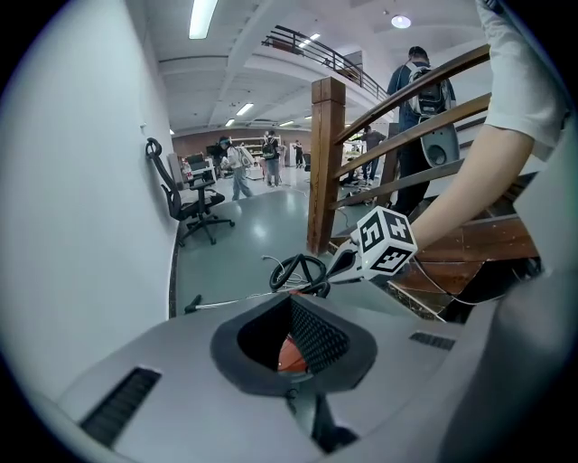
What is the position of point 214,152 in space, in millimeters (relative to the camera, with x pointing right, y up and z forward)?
(-3137, 3255, 4924)

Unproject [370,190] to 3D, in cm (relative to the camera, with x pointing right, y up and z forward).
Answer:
(44.8, 21.4, 67.2)

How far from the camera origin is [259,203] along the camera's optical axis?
2.384m

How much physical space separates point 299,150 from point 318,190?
533.2 cm

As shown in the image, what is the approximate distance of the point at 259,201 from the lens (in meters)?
2.459

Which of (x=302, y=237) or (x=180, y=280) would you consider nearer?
(x=180, y=280)

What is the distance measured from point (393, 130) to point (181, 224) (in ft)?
10.491

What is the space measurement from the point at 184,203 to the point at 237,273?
0.831 metres

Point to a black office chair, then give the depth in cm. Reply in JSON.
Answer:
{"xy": [197, 206], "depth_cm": 118.8}

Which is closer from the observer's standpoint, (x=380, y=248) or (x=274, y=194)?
(x=380, y=248)

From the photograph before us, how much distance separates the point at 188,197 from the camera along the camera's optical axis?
1.147 m

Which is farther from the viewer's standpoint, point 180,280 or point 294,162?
point 294,162

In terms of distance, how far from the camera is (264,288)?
0.939 metres

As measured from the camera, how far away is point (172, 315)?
62.9 centimetres

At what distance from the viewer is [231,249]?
1.313 metres

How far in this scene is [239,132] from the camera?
512.8 centimetres

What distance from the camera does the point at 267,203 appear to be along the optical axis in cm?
237.8

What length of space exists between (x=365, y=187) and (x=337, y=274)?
356.9cm
